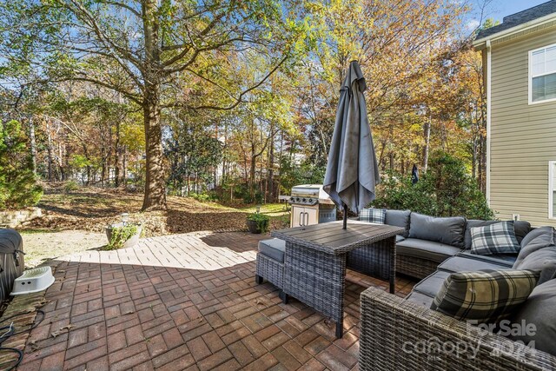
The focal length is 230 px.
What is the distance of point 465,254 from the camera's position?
272 cm

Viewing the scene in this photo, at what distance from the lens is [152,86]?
575cm

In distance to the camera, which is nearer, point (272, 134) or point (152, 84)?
point (152, 84)

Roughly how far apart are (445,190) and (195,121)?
28.8 ft

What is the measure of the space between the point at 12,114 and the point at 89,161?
559 centimetres

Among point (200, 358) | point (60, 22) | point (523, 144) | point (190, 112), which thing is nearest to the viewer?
point (200, 358)

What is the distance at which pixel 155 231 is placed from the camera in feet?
17.4

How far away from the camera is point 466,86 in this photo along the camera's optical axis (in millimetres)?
7496

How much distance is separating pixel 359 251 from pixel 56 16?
21.8 ft

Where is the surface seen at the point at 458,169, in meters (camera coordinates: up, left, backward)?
(0.30, -3.42, -4.34)

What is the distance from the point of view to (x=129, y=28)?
17.7ft

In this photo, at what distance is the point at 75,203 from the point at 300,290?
881 centimetres

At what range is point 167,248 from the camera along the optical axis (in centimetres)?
410

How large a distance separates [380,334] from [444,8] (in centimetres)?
811

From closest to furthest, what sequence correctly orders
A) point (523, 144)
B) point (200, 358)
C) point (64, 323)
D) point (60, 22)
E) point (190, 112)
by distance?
point (200, 358) < point (64, 323) < point (60, 22) < point (523, 144) < point (190, 112)

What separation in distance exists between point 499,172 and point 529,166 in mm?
548

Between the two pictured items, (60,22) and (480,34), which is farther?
(480,34)

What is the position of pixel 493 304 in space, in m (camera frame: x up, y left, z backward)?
(-0.54, -0.97, -1.03)

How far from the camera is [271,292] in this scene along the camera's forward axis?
2652 mm

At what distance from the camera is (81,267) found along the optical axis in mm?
3229

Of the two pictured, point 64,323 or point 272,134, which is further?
point 272,134

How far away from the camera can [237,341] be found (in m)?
1.86

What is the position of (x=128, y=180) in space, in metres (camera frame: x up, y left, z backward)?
(0.27, 7.90, -12.07)
